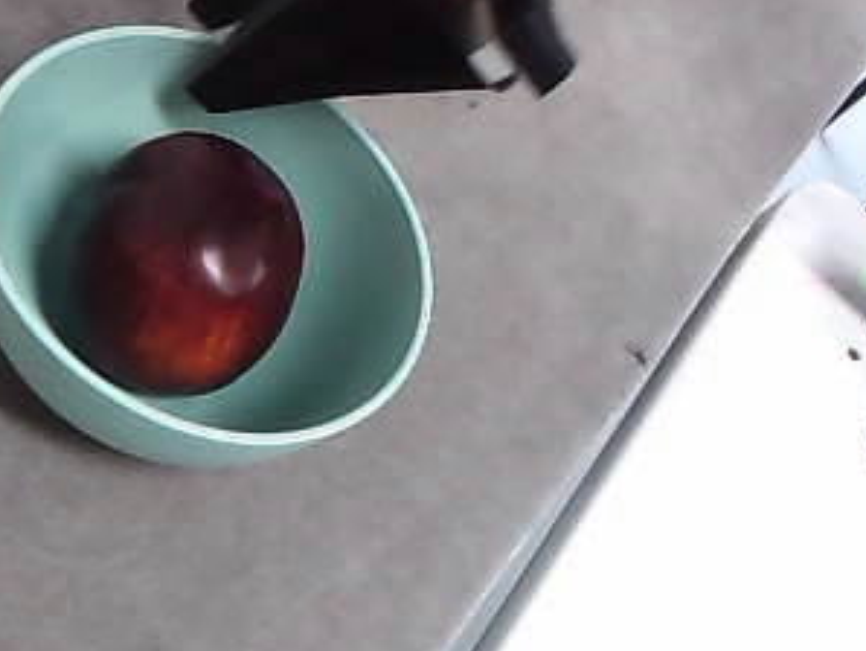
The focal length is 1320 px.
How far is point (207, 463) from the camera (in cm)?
32.8
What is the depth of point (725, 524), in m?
0.43
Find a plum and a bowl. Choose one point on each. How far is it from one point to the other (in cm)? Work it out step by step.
Plum: pixel (190, 263), depth ~ 31.5 cm
Bowl: pixel (4, 170), depth ~ 33.4 cm
Difference in the image plane ~ 5.5 cm
Depth difference = 33.4 - 31.5 = 1.9 cm
Total distance = sqrt(difference in the image plane**2 + depth difference**2) = sqrt(5.5**2 + 1.9**2) = 5.8 cm
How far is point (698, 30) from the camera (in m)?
0.55
